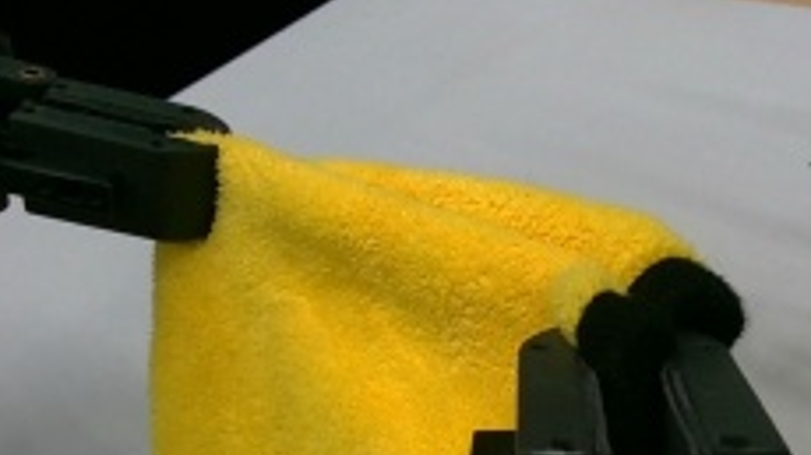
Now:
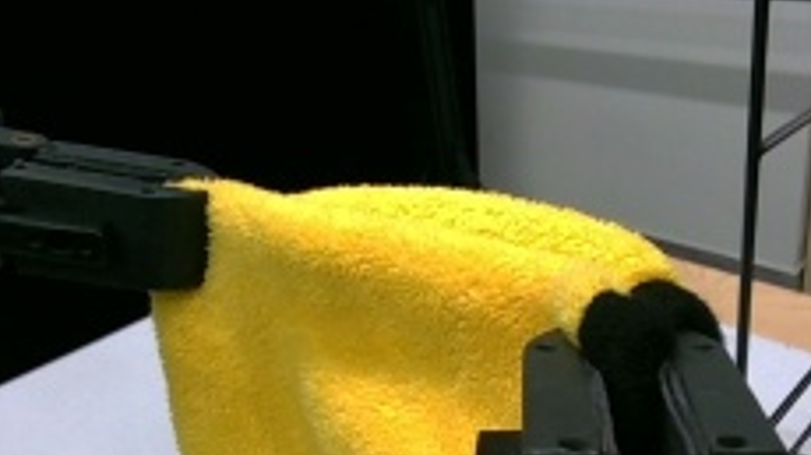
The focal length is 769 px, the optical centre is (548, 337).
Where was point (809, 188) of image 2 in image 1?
out of view
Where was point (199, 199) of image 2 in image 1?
moved
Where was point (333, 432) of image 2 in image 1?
moved
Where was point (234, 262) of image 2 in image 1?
moved
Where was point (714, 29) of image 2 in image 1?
out of view
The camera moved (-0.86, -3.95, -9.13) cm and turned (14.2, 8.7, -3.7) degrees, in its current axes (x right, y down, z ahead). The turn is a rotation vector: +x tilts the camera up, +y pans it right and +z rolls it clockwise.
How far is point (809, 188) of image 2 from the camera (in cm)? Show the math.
In image 1: out of view, so can't triangulate
Estimated depth ≈ 154.4 cm
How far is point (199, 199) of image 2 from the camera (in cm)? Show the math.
In image 1: it moved, so can't triangulate
Estimated depth ≈ 17.0 cm
